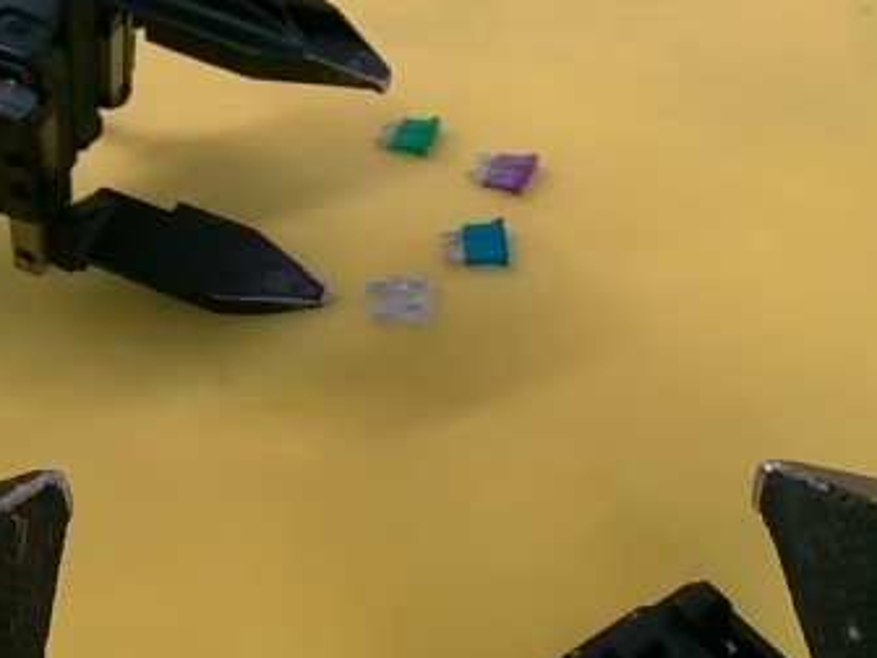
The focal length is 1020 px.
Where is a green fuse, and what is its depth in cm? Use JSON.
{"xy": [408, 134], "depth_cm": 34.5}
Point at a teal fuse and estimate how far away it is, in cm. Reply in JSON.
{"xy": [478, 244], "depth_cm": 29.8}
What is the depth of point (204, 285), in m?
0.280
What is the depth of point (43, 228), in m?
0.264
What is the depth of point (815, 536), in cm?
9.4
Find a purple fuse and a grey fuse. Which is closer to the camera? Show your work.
Purple fuse: at (507, 176), depth ≈ 32.3 cm
Grey fuse: at (400, 301), depth ≈ 28.5 cm
Compare the depths: 28.5 < 32.3
Closer: grey fuse
